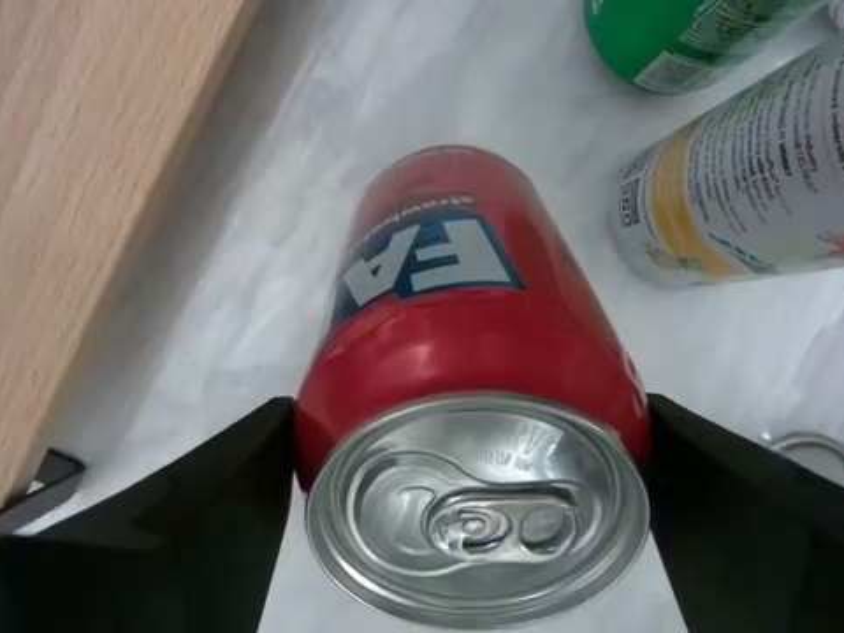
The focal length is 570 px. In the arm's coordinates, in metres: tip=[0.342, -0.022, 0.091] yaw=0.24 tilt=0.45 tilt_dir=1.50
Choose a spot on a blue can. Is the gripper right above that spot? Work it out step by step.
Blue can: at (820, 454)
Spot straight below the gripper: (449, 421)
Offset right in the image ≈ 0.145 m
Offset up in the image ≈ -0.020 m
Image right, in the arm's axes = (cos(yaw), sin(yaw)) = (cos(0.24), sin(0.24)) = (0.971, 0.238)
Image up, in the arm's axes = (-sin(yaw), cos(yaw)) = (-0.238, 0.971)
Move = offset right × image right + offset up × image up = 0.145 × (0.971, 0.238) + (-0.020) × (-0.238, 0.971) = (0.146, 0.015) m
Target = tip + move = (0.342, -0.022) + (0.146, 0.015) = (0.488, -0.007) m
Distance to move = √(0.146² + 0.015²) = 0.147 m
Lined up (within 0.02 m)? 0.147 ≥ 0.02, so no
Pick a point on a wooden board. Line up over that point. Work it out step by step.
Wooden board: at (30, 99)
Spot straight below the gripper: (449, 421)
Offset right in the image ≈ -0.101 m
Offset up in the image ≈ 0.081 m
Image right, in the arm's axes = (cos(yaw), sin(yaw)) = (cos(0.24), sin(0.24)) = (0.971, 0.238)
Image up, in the arm's axes = (-sin(yaw), cos(yaw)) = (-0.238, 0.971)
Move = offset right × image right + offset up × image up = -0.101 × (0.971, 0.238) + 0.081 × (-0.238, 0.971) = (-0.117, 0.055) m
Target = tip + move = (0.342, -0.022) + (-0.117, 0.055) = (0.225, 0.033) m
Distance to move = √((-0.117)² + 0.055²) = 0.129 m
Already lined up (within 0.02 m)? 0.129 ≥ 0.02, so no
